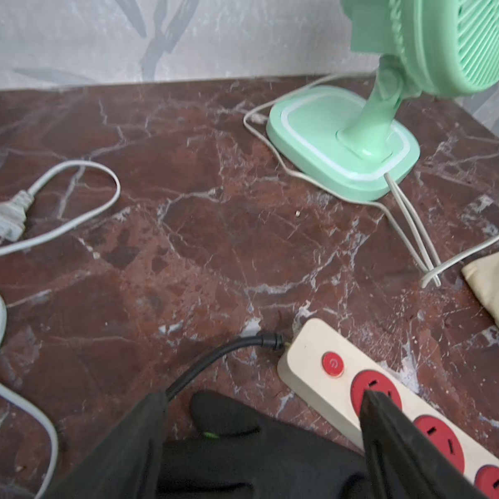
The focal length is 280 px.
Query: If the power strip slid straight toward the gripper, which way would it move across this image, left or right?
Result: left
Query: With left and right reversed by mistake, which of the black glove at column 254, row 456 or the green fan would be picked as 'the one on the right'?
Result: the black glove
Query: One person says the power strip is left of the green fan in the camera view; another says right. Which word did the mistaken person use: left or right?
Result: right
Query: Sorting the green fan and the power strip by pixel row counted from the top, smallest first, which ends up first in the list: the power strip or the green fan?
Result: the green fan
